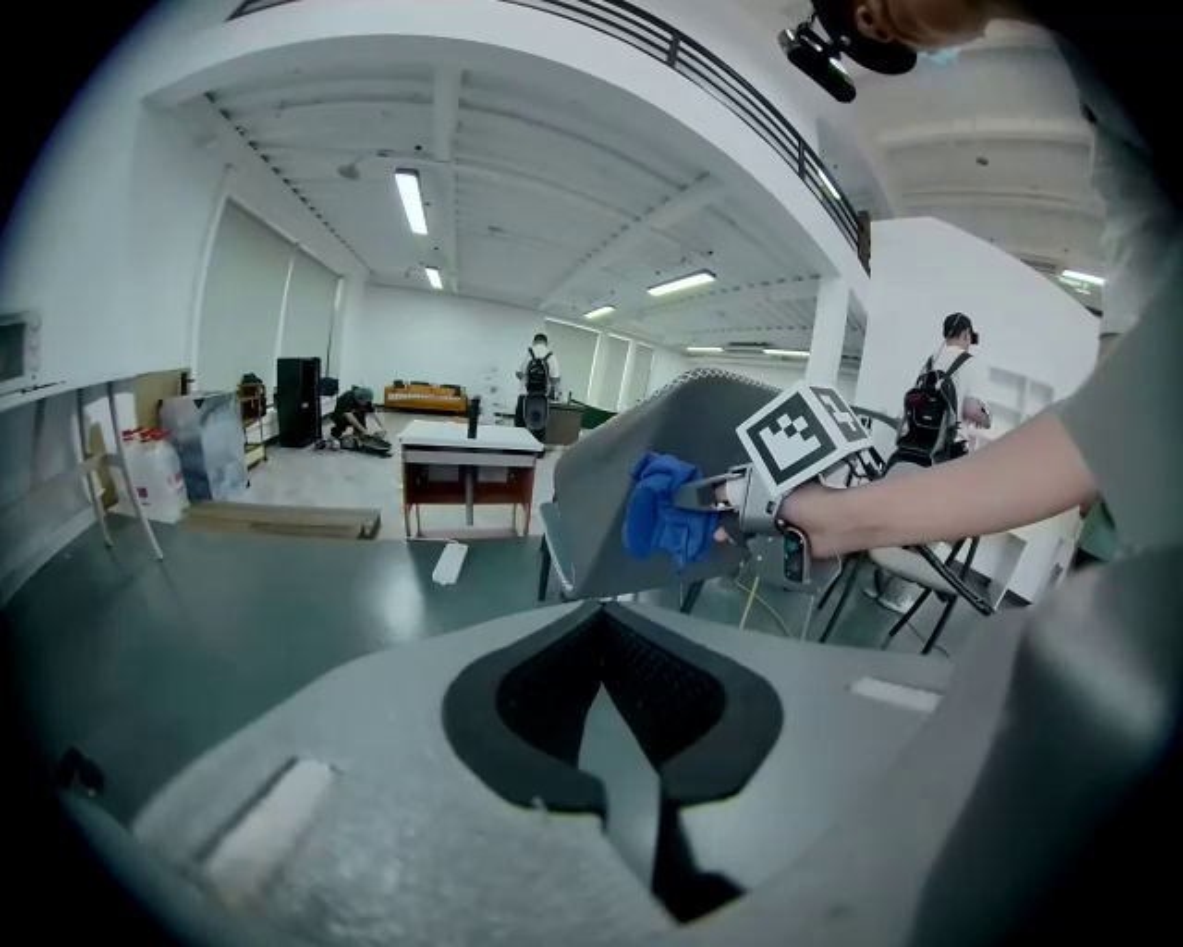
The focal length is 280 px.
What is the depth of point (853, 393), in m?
4.082
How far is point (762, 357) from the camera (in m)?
4.978
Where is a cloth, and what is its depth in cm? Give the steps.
Position in the image: (660, 515)
Opposite edges: (629, 501), (720, 518)
Size in pixels = √((720 - 629)² + (518 - 501)²) = 93 px
Actual size ≈ 10.8 cm
Distance = focal length × actual size / size in pixels = 280 × 10.8 / 93 = 32.5 cm
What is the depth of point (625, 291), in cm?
441.9
